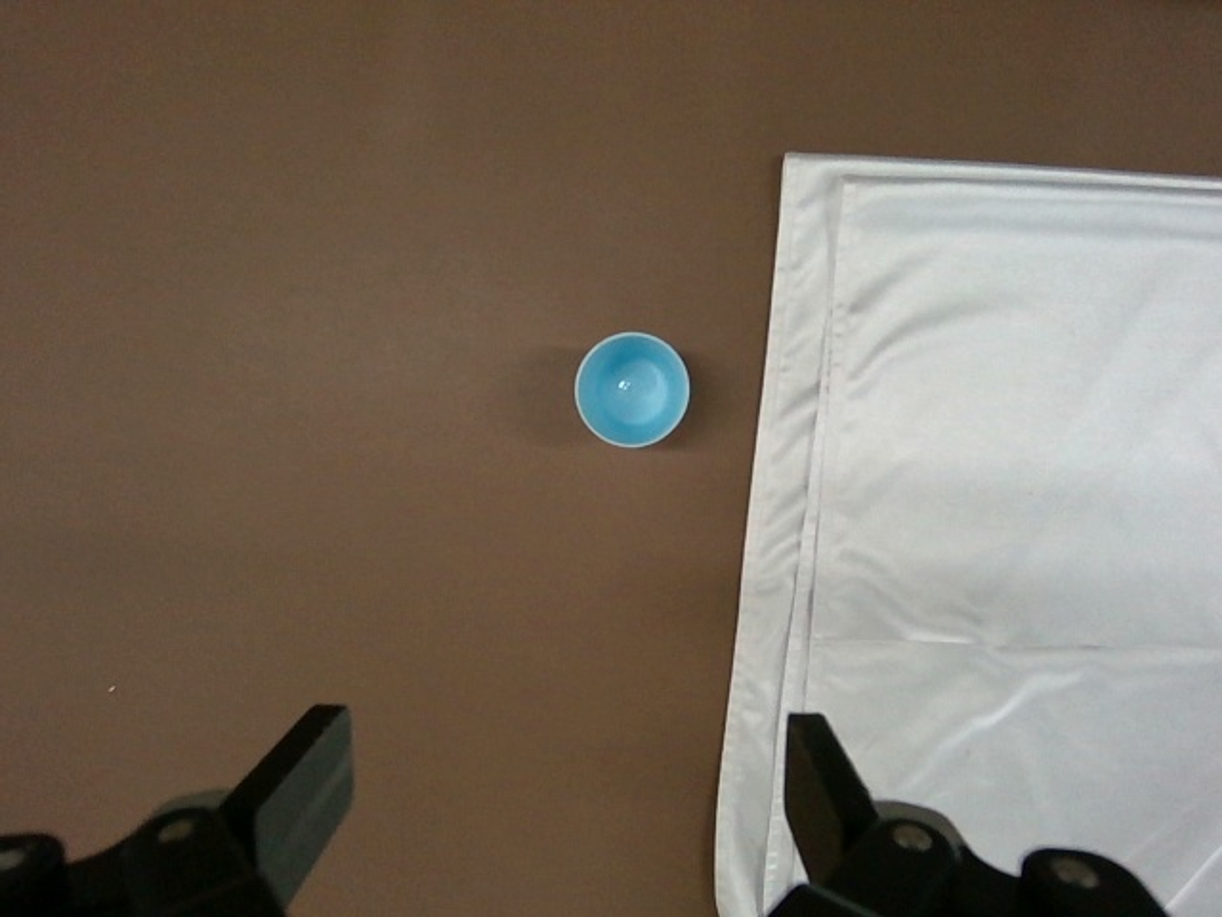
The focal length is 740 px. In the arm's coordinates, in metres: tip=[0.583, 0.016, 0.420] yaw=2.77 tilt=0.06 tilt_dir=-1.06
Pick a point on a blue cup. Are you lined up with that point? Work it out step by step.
Blue cup: at (634, 390)
Spot straight below the gripper: (629, 517)
Offset right in the picture ≈ 0.006 m
Offset up in the picture ≈ 0.099 m
Picture right, in the arm's axes = (cos(yaw), sin(yaw)) = (cos(2.77), sin(2.77)) = (-0.932, 0.363)
Picture up, in the arm's axes = (-sin(yaw), cos(yaw)) = (-0.363, -0.932)
Move = offset right × picture right + offset up × picture up = 0.006 × (-0.932, 0.363) + 0.099 × (-0.363, -0.932) = (-0.042, -0.090) m
New position = tip + move = (0.583, 0.016) + (-0.042, -0.090) = (0.541, -0.074) m
Distance to move = √((-0.042)² + (-0.090)²) = 0.099 m
Lined up (within 0.02 m)? 0.099 ≥ 0.02, so no
